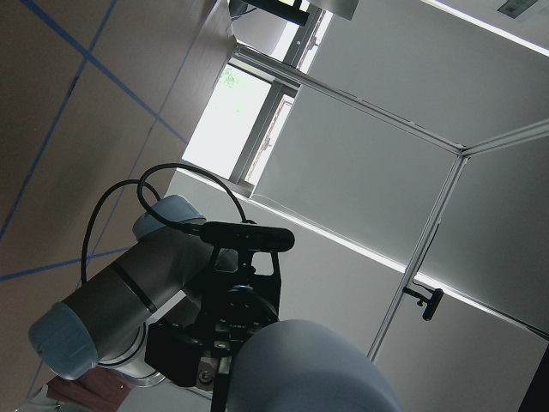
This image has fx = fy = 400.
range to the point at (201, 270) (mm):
468
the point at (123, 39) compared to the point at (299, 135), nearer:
point at (123, 39)
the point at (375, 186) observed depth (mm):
2152
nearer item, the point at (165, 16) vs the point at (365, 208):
point at (165, 16)
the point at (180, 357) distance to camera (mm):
355
